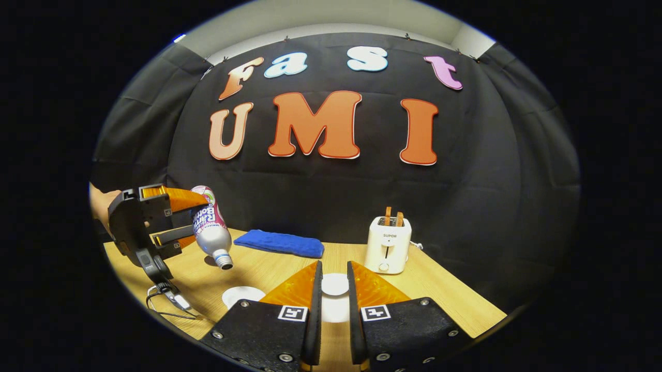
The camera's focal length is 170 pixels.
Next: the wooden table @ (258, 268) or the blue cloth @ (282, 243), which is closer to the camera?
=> wooden table
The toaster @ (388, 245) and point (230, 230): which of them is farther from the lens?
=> point (230, 230)
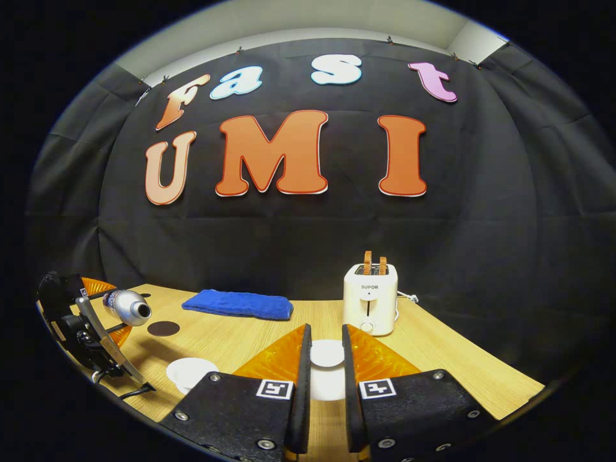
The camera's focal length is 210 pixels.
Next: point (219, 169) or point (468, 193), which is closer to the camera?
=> point (468, 193)
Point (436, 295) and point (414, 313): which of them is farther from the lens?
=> point (436, 295)
